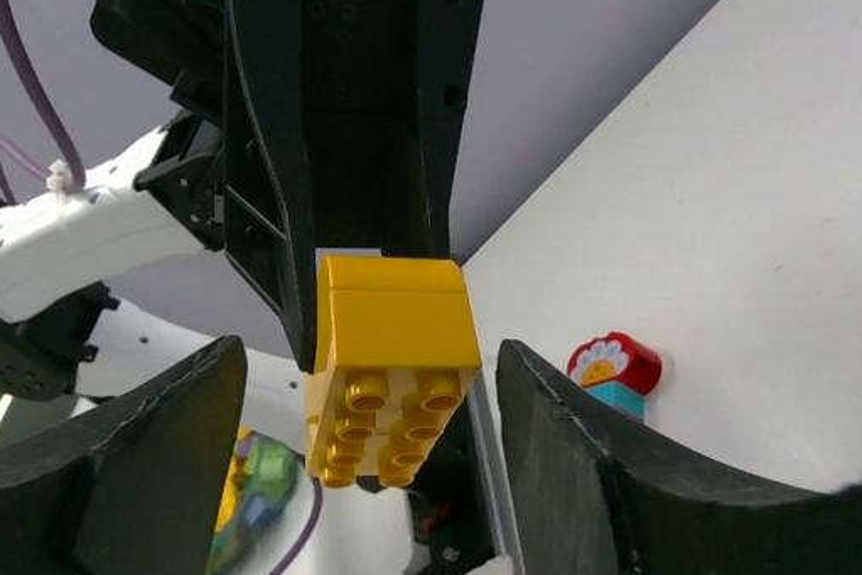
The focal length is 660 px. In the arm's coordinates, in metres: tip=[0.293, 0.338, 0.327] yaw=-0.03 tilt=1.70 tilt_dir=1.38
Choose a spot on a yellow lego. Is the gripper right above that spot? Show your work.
Yellow lego: pixel (397, 353)
Going straight down, the gripper lands at: (369, 351)
Gap right in the image ≈ 0.008 m
Gap up in the image ≈ -0.006 m
Image right, in the arm's axes = (cos(yaw), sin(yaw)) = (cos(-0.03), sin(-0.03)) = (1.000, -0.030)
Image up, in the arm's axes = (-sin(yaw), cos(yaw)) = (0.030, 1.000)
Move = gap right * image right + gap up * image up = 0.008 * (1.000, -0.030) + (-0.006) * (0.030, 1.000) = (0.008, -0.006) m
Target = tip + move = (0.293, 0.338) + (0.008, -0.006) = (0.301, 0.332) m
Distance to move = sqrt(0.008^2 + (-0.006)^2) = 0.010 m
Lined up (within 0.02 m)? 0.010 < 0.02, so yes
